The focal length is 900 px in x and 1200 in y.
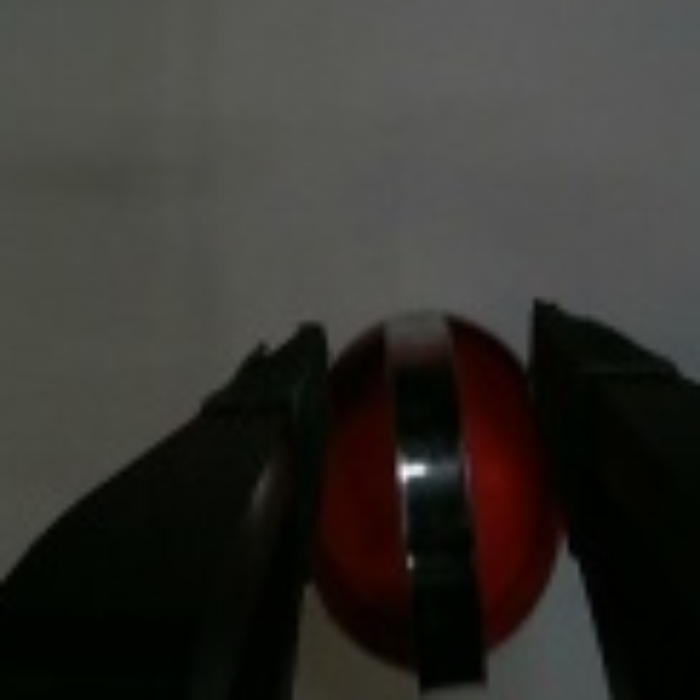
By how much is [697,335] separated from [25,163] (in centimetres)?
15.3

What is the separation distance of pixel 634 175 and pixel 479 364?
2.19 inches

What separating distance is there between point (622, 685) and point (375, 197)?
108 mm

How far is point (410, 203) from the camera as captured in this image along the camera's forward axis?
200 mm

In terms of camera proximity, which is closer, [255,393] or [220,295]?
[255,393]

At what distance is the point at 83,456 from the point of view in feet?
0.667

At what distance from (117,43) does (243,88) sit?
0.098ft

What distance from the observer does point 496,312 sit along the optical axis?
7.84 inches

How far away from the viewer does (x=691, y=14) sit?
7.74 inches

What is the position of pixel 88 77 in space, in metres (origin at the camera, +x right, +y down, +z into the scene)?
(-0.059, -0.046, 0.202)

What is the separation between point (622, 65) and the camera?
197mm

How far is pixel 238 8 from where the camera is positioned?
201 millimetres

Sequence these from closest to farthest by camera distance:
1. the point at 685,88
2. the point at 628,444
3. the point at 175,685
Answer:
1. the point at 175,685
2. the point at 628,444
3. the point at 685,88

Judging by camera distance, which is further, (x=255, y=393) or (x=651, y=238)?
(x=651, y=238)

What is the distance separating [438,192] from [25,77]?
9.6cm

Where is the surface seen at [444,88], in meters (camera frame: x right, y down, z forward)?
(0.021, -0.044, 0.199)

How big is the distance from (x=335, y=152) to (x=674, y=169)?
0.250 feet

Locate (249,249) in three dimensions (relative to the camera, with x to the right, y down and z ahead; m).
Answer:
(-0.022, -0.017, 0.201)

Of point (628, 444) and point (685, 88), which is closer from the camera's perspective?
point (628, 444)

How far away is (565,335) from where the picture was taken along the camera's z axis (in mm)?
128

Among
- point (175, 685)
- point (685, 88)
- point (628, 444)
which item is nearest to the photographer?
point (175, 685)

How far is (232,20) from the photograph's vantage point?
20.1 cm

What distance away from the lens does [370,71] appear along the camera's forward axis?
20.0 centimetres
